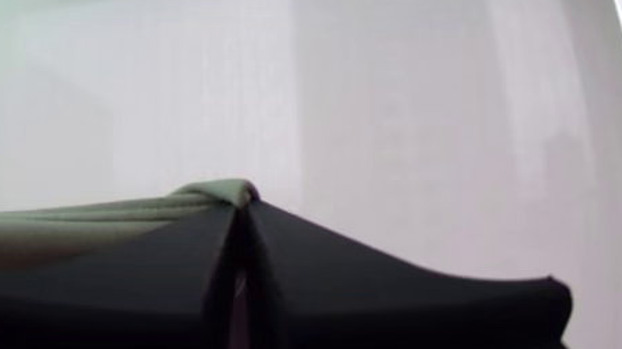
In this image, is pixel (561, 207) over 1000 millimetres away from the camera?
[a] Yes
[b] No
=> b
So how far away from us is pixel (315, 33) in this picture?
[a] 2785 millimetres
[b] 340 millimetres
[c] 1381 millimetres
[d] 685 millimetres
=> d
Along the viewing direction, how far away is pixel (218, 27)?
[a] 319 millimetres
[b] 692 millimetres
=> b
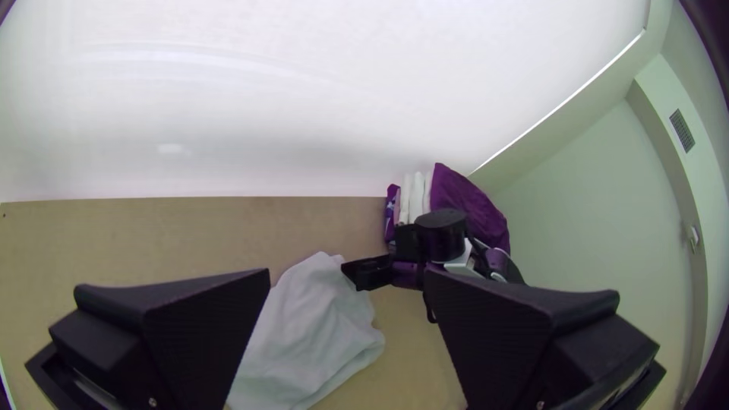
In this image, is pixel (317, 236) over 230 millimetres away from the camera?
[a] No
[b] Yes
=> b
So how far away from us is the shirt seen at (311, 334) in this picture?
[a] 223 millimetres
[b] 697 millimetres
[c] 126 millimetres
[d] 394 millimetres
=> d
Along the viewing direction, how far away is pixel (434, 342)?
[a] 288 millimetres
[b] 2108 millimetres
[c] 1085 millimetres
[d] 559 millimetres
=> d
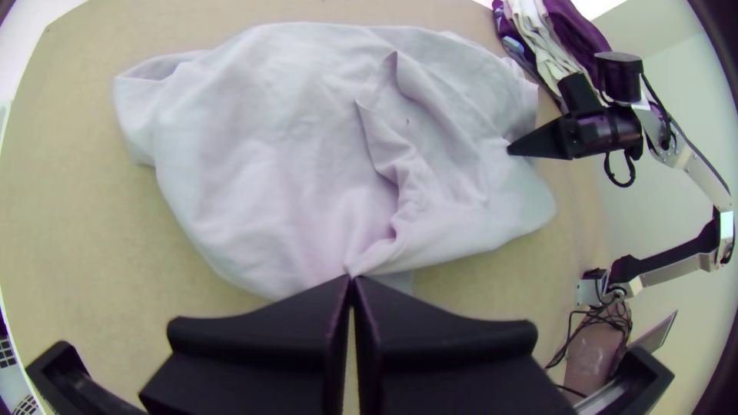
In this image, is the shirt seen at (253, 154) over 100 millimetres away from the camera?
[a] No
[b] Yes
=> b
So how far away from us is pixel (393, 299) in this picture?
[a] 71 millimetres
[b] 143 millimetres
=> a
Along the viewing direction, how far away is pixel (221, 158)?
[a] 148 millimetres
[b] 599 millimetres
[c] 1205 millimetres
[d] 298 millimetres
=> a
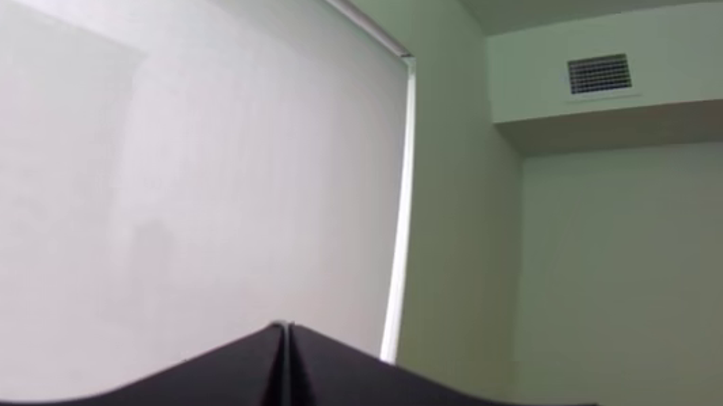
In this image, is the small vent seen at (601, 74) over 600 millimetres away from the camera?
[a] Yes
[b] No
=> a
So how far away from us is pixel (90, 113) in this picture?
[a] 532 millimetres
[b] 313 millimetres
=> a
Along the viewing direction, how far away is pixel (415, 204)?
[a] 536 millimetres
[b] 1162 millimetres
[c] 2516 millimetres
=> b
